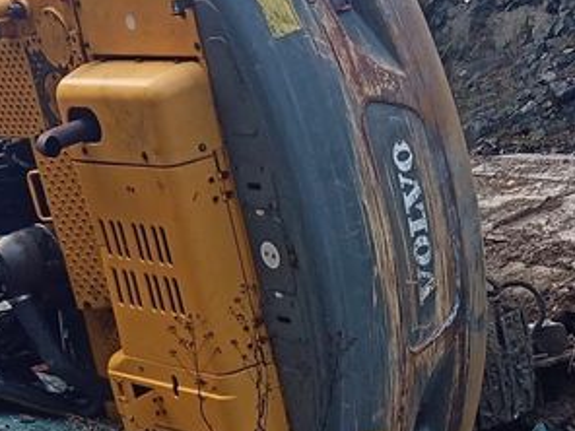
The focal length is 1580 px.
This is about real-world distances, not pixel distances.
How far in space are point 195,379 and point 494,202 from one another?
3.70 metres

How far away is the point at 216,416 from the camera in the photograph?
4.96 meters

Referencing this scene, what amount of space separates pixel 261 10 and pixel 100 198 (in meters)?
0.83

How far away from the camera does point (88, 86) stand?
16.5 feet

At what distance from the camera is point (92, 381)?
5.92m

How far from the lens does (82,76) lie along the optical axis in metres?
5.13

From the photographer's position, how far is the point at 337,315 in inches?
189

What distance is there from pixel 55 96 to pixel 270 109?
104 cm

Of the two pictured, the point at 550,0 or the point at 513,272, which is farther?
the point at 550,0

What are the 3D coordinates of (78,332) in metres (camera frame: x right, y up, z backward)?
(-0.78, -0.44, -5.98)

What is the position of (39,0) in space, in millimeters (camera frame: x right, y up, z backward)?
(-842, 731, -5478)

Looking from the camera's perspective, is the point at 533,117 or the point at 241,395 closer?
the point at 241,395

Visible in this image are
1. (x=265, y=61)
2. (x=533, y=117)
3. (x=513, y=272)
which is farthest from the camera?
(x=533, y=117)

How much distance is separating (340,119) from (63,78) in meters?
1.09

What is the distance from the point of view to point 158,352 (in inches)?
201

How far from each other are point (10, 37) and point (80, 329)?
3.65 ft

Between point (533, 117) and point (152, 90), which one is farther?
point (533, 117)

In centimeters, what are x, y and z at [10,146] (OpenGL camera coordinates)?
(-106, 27, -619)

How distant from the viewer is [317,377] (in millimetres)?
4865

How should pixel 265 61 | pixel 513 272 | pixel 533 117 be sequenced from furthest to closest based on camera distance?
1. pixel 533 117
2. pixel 513 272
3. pixel 265 61

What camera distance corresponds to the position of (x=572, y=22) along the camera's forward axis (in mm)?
18895

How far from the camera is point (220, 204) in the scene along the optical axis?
4.86m

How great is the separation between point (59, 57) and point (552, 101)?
12.6 m
